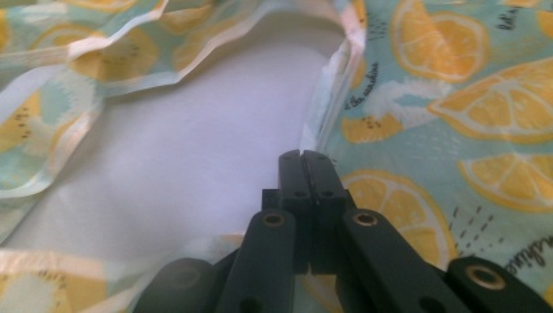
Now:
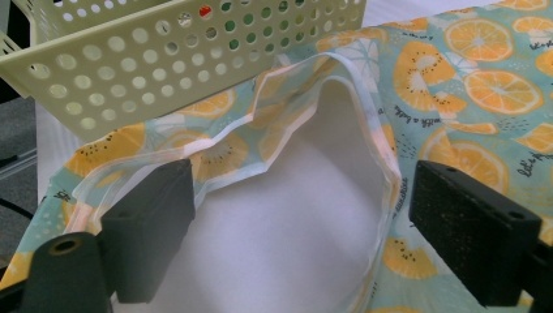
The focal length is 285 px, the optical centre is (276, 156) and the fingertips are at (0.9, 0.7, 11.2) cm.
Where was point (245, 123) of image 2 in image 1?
[152, 20]
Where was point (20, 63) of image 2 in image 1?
out of view
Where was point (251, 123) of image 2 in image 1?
[163, 23]
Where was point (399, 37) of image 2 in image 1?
out of view
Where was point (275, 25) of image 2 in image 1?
out of view
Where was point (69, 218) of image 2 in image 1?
out of view
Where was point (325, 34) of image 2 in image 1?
out of view
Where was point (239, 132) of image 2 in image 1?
[149, 33]
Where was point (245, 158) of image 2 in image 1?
[154, 64]
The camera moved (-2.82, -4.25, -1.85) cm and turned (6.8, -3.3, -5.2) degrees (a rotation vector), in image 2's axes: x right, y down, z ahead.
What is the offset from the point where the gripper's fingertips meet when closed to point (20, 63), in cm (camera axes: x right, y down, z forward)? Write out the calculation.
In image 1: out of view, so can't triangulate
Estimated depth ≈ 15.6 cm
Right of the camera ≈ -14.2 cm
Down from the camera ≈ -5.1 cm
From the fingertips = (right, down, depth) − fingertips = (-14.2, -5.1, 15.6) − (0.9, 0.7, 11.2) = (-15.1, -5.8, 4.4) cm
Between the fingers? no
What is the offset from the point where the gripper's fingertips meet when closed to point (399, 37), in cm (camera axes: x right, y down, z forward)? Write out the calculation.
In image 1: out of view, so can't triangulate
Estimated depth ≈ 23.9 cm
Right of the camera ≈ 10.5 cm
Down from the camera ≈ -10.1 cm
From the fingertips = (right, down, depth) − fingertips = (10.5, -10.1, 23.9) − (0.9, 0.7, 11.2) = (9.6, -10.8, 12.7) cm
Between the fingers? no
